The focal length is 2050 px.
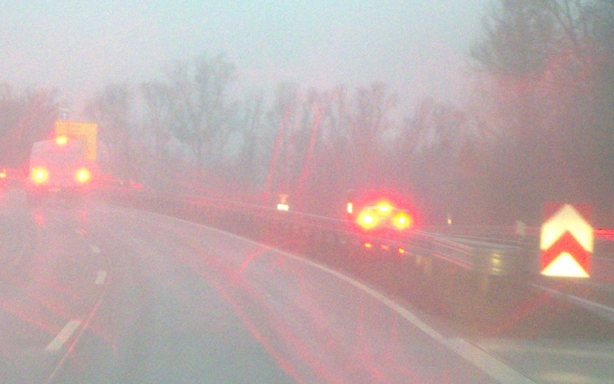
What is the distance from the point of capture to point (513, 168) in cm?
2117

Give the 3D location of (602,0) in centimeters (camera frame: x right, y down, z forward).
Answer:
(303, -194, 2098)

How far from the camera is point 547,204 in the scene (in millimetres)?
21135

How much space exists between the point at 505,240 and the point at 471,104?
1427 millimetres

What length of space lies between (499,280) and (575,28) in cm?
268

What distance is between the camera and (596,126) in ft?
69.2

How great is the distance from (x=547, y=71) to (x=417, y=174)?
1.70 meters

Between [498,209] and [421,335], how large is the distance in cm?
152

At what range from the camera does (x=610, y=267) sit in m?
21.1

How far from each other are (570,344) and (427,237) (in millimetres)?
1832

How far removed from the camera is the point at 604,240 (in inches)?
828

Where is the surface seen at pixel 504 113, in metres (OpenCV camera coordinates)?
(2.04, -0.81, 21.19)

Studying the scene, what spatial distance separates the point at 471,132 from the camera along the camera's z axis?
69.6ft

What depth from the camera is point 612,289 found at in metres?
21.0

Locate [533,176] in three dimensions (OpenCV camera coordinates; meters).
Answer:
(2.33, -0.16, 21.16)

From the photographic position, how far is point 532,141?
69.4 feet

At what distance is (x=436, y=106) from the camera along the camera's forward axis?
21.2m

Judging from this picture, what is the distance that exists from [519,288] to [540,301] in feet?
0.83
